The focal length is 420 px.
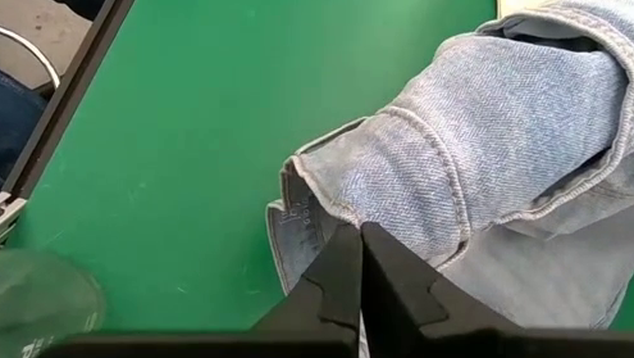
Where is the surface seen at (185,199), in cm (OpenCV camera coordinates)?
(-10.0, 1.5, 31.4)

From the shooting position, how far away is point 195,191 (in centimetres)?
31.6

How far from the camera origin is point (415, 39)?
377mm

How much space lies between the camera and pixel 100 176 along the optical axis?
307 mm

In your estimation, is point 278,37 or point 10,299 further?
point 278,37

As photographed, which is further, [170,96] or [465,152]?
[170,96]

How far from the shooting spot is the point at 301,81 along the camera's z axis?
350 mm

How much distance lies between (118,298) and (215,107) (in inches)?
6.24

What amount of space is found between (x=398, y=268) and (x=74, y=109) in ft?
1.03

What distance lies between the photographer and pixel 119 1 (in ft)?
1.10

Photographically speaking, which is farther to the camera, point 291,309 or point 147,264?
point 147,264

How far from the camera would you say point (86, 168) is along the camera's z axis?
12.04 inches

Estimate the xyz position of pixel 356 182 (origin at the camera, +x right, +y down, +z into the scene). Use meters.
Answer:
(0.017, 0.002, 0.174)

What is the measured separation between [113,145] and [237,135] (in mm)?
93

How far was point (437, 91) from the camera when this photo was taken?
7.77 inches

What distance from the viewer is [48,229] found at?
29.3 cm

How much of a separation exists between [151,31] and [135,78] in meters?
0.04
